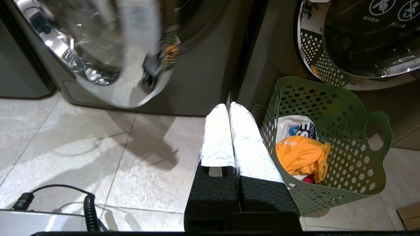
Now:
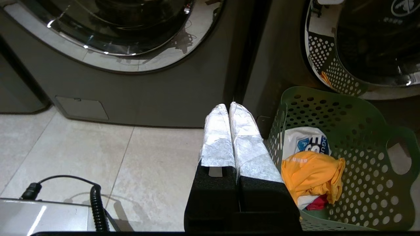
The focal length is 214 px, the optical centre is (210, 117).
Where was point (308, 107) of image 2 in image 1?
[298, 96]
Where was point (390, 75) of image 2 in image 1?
[369, 68]
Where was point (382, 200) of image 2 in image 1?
[360, 174]
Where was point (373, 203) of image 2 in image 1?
[353, 177]
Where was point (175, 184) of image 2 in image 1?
[176, 165]
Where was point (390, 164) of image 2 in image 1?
[367, 143]
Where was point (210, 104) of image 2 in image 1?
[210, 93]
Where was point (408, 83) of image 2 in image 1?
[383, 75]
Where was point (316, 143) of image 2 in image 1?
[305, 129]
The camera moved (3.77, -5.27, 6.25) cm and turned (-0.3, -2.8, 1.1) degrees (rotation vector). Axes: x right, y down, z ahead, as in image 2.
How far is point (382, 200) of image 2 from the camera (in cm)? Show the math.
In image 1: (360, 174)
Lens distortion: small
Corrected for the turn = (360, 174) rotated by (0.3, 2.8, -1.1) degrees = (377, 172)
Shift in y = 172 - 200 = -28 px
Pixels from centre = 172 - 117 = 55 px
Depth = (focal length * move down - pixels from centre * move ahead) / shift = (214 * (-5.27) - 55 * 6.25) / (-28) = (-1127.78 - 343.75) / (-28) = -1471.53 / (-28) = 52.6 cm
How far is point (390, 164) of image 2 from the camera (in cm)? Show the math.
In image 1: (367, 143)
Lens distortion: small
Corrected for the turn = (367, 143) rotated by (0.3, 2.8, -1.1) degrees = (384, 140)
Shift in y = 140 - 164 = -24 px
Pixels from centre = 140 - 117 = 23 px
Depth = (focal length * move down - pixels from centre * move ahead) / shift = (214 * (-5.27) - 23 * 6.25) / (-24) = (-1127.78 - 143.75) / (-24) = -1271.53 / (-24) = 53.0 cm
